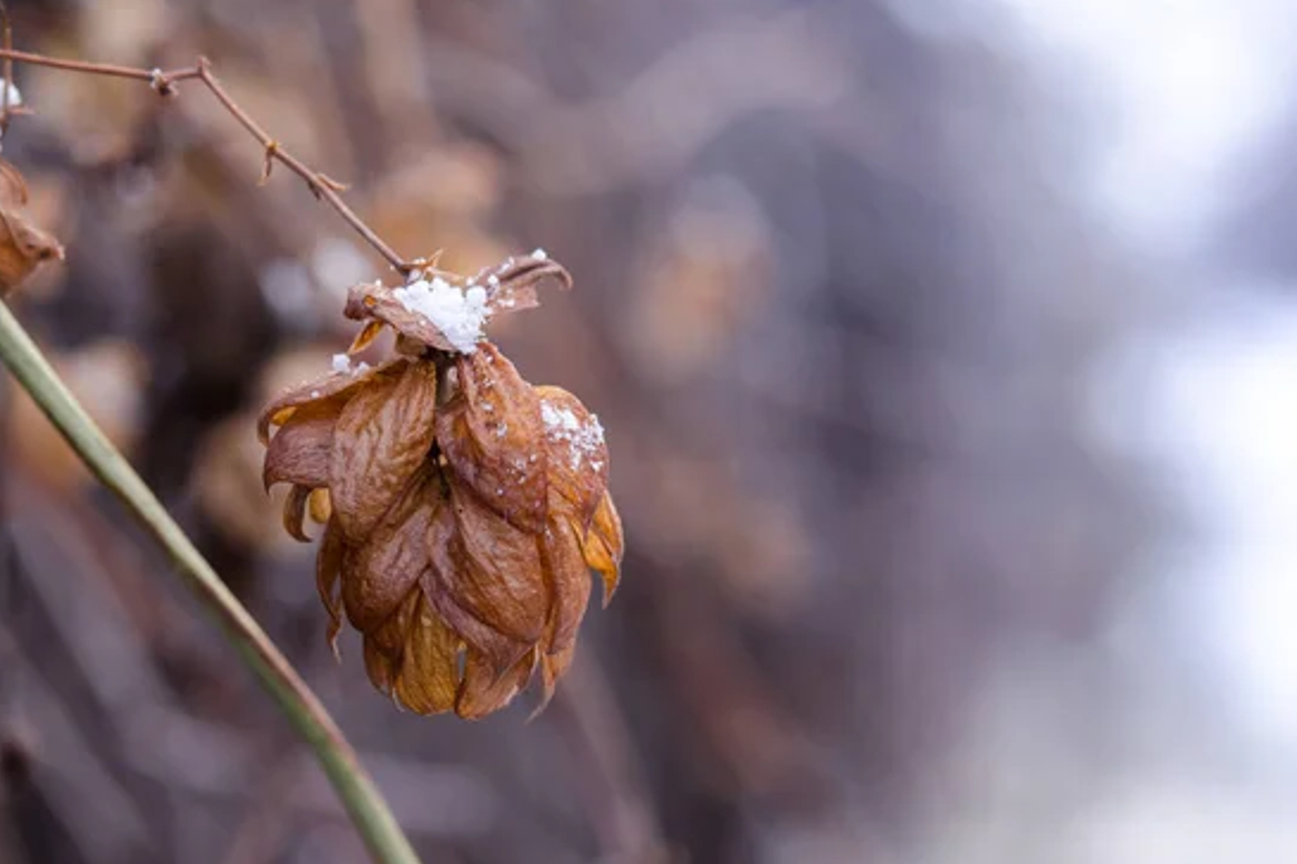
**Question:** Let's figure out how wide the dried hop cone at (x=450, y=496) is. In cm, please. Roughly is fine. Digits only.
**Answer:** 3

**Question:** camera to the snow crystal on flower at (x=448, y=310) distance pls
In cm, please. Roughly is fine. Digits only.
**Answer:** 17

